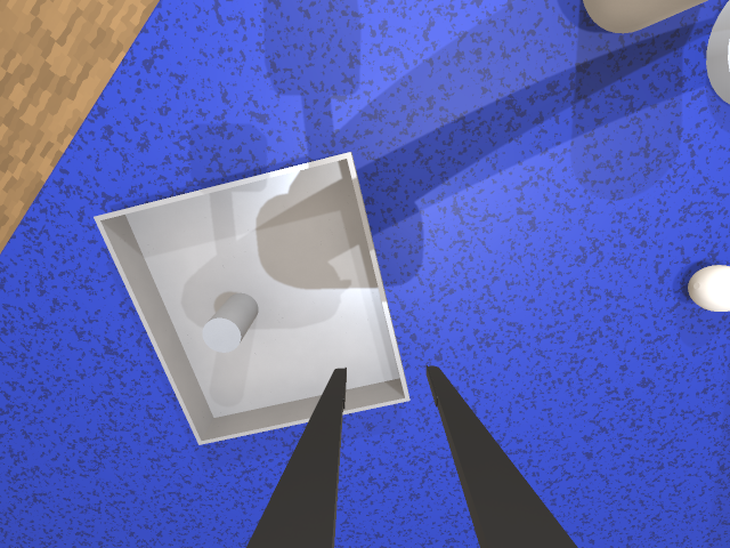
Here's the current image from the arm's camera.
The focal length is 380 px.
Operator: Along the direction of approach, how far does the bulb at (711, 288) lie ahead of the tips? Answer in a sentence.
Robot: The axial distance from the jaws to the bulb at (711, 288) is 12.8 centimetres.
Operator: Along the line the hand is pointing, how far ahead of the fingertips does the cylinder at (230, 323) lie? Answer in a sentence.
Robot: The approach depth from the fingertips to the cylinder at (230, 323) is about 10.4 centimetres.
Operator: Could you work out the full three-part move from my fingertips to pixel (291, 432)? Answer in a sentence.
Robot: Getting the fingertips onto pixel (291, 432) requires moving 7.9 centimetres left, 16.4 centimetres down and 15.9 centimetres forward.
Operator: The tray at (290, 282), left or right of the fingertips, and how much? Answer in a sentence.
Robot: Measured left/right from the fingertips, the tray at (290, 282) sits 7.0 centimetres left.
